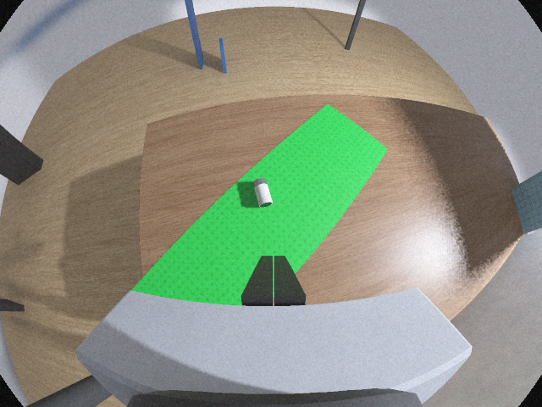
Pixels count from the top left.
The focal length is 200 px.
Measured from the camera, the surface at <376, 285> is 338 mm away.
Between the surface at <121, 179> and the surface at <373, 279>, the one that comes first in depth is the surface at <373, 279>.
Comparing the surface at <227, 229> and the surface at <162, 114>, the smaller distance from the camera belongs to the surface at <227, 229>.
The direct distance between the battery at <262, 192> and the surface at <162, 114> works out to 1711 mm.
distance from the surface at <121, 179> to the surface at <227, 229> is roughly 1484 mm
Measured from the camera, the battery at <262, 192> is 363 mm away.
Checking the surface at <416, 124> against the surface at <379, 250>, the farther from the camera turns out to be the surface at <416, 124>.
The Euclidean distance from the surface at <416, 124> to the surface at <379, 250> measures 459 mm.
